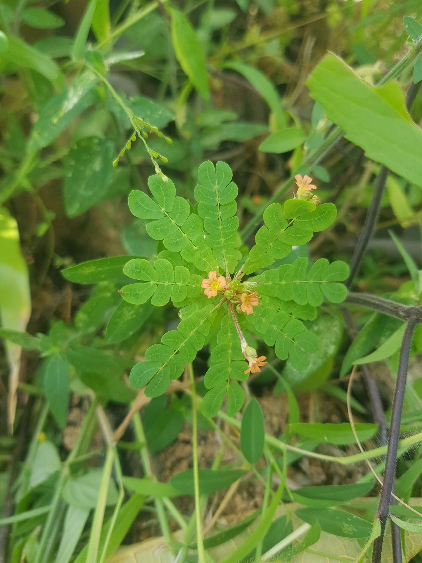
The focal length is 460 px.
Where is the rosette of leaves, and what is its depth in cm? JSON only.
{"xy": [223, 254], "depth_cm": 16.7}
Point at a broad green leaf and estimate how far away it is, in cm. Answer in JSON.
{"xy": [190, 52], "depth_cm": 24.9}
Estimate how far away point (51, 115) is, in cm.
22.4
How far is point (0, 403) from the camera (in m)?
0.309
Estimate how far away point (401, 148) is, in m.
0.156
